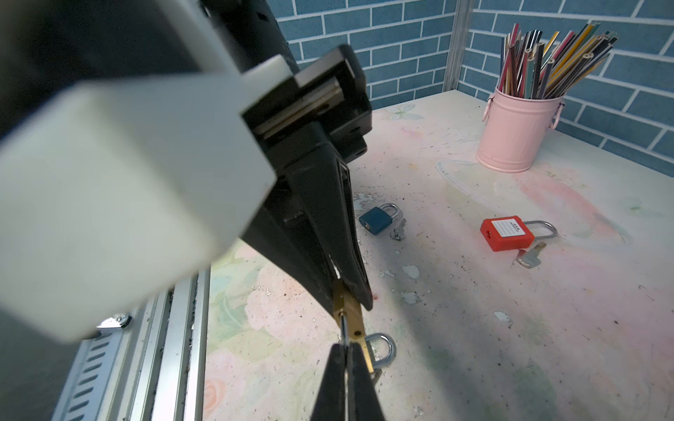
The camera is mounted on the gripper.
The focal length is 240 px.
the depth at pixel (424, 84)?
Estimated at 75.5cm.
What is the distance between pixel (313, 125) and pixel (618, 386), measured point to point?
Looks like 32.0cm.
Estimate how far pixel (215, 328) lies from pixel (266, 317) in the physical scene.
roughly 5.9cm
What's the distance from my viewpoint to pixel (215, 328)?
It's about 27.2cm away.
